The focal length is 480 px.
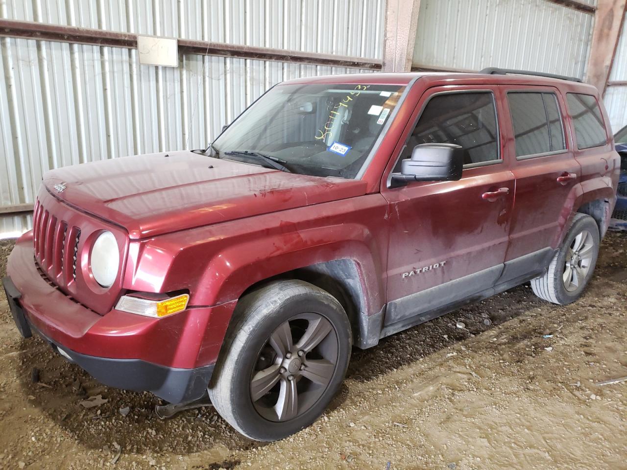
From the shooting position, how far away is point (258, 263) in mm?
2102

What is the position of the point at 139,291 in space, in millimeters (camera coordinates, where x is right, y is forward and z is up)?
(-704, 1951, -229)

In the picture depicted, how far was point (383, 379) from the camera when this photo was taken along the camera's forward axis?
3.03 meters

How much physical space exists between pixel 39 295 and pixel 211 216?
3.06 ft

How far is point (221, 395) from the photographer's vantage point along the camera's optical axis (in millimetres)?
2201

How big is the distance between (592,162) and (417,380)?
234 cm

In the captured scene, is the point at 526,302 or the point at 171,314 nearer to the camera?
the point at 171,314

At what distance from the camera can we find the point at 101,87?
5.56m

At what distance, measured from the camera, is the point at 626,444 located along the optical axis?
252 centimetres

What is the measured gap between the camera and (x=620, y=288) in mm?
4617

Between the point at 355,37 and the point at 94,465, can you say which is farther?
the point at 355,37

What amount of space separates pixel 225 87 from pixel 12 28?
2459 millimetres

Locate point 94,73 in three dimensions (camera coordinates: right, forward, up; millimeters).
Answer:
(-2489, 5480, 1838)

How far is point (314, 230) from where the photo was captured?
7.50 feet

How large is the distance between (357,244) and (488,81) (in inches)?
63.2

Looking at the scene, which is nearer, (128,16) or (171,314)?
(171,314)

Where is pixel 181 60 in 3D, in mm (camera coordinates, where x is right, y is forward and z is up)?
(-1653, 6043, 2180)

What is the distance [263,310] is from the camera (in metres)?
2.17

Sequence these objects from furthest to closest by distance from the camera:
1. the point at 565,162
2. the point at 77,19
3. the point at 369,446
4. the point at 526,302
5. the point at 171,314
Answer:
the point at 77,19, the point at 526,302, the point at 565,162, the point at 369,446, the point at 171,314

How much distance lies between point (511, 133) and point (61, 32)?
4.65 metres

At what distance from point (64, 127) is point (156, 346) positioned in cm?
444

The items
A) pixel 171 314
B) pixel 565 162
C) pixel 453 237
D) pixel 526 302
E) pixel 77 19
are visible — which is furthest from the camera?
pixel 77 19

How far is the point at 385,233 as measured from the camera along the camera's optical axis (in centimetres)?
258
